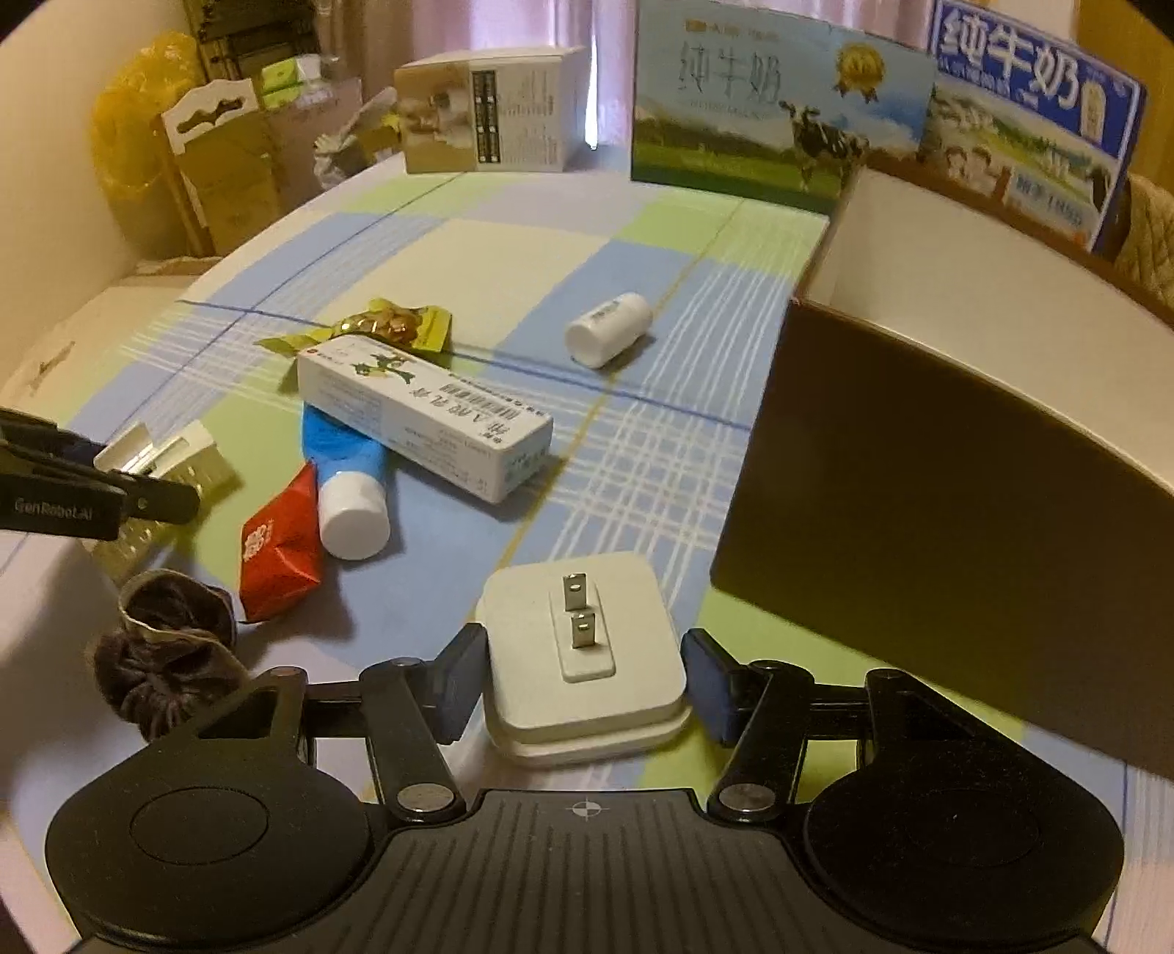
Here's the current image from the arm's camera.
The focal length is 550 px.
In this image, which is closer: the white plug charger or the small white bottle? Reply in plain English. -> The white plug charger is in front.
Tell me how wide the small white bottle is. Roughly is fine. Reply in plain English. -> 0.03 m or so.
Depth reading at the open brown box near (916, 514)? Roughly is fine. Reply in plain English. -> Roughly 0.13 m.
Of the dark scrunchie and the beige box near (490, 109), which sits deeper in the scene? Reply in plain English. -> The beige box is farther.
